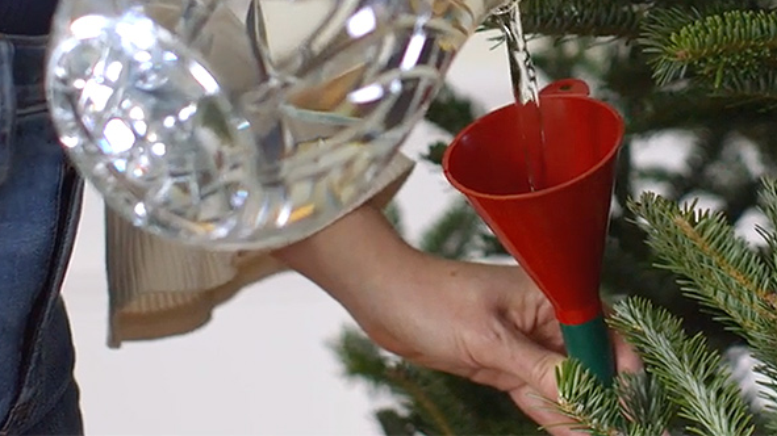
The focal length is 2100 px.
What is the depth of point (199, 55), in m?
0.768
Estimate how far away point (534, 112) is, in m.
0.927
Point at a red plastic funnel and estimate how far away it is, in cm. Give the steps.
Position in the image: (559, 193)
Opposite edges: (541, 93), (575, 325)
Span in pixels = √((575 - 541)² + (325 - 93)²) = 234 px
Real span ≈ 10.2 cm
Depth = focal length · real span / span in pixels = 2100 · 10.2 / 234 = 91.5 cm
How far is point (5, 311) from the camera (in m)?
0.876
